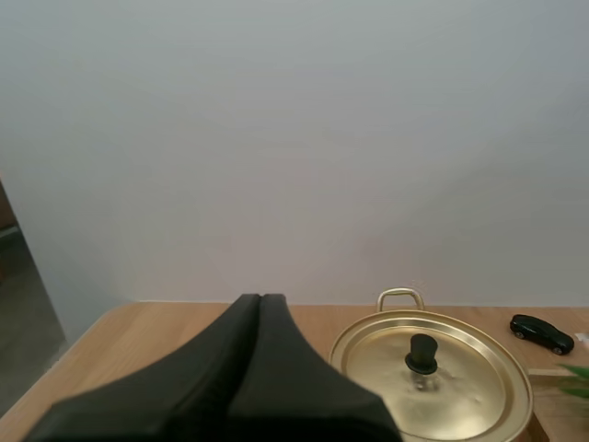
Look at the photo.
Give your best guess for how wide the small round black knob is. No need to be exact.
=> 2 cm
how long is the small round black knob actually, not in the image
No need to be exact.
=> 3 cm
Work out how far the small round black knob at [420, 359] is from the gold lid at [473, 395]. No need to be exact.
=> 5 cm
